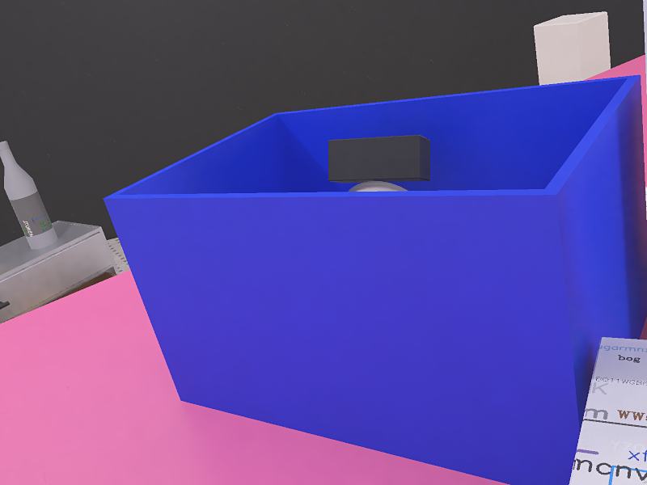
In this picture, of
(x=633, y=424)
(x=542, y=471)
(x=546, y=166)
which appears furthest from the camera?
(x=546, y=166)

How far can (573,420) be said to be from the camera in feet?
1.014

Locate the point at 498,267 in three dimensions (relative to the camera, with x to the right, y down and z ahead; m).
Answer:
(0.080, 0.012, 0.294)

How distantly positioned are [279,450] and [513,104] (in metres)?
0.287

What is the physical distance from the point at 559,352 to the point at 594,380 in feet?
0.064

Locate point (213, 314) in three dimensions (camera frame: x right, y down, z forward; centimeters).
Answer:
(-7.3, 4.8, 42.8)

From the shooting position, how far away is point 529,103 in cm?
44.9

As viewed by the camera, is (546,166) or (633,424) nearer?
(633,424)

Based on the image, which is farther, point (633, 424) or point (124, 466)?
point (124, 466)

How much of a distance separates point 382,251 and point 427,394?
0.287 ft

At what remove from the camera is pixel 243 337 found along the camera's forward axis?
421 millimetres

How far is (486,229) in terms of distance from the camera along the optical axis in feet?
0.947

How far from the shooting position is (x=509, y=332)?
306 mm

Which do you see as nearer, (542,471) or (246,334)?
(542,471)

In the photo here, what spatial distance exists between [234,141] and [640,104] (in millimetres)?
301

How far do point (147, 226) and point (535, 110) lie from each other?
277 millimetres

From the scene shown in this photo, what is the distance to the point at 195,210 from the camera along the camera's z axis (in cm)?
39.1

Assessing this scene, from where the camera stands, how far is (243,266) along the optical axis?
390mm

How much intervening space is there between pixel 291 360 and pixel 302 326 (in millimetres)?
32

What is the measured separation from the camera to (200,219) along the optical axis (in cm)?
39.1

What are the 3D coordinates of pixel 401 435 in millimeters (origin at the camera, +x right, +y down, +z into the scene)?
(46, 114, 380)

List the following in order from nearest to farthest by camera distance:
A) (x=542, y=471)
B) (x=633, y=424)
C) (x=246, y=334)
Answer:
(x=633, y=424), (x=542, y=471), (x=246, y=334)

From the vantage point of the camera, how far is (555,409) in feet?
1.024
